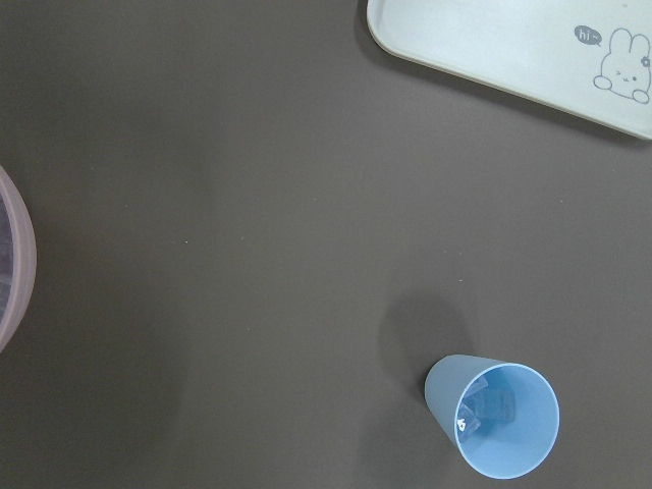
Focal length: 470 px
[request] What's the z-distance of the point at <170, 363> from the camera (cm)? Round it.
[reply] 36
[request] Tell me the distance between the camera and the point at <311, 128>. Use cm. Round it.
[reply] 38
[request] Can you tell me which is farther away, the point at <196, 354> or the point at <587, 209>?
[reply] point at <587, 209>
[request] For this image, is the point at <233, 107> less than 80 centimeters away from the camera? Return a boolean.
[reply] True
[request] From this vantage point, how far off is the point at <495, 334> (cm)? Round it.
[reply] 40
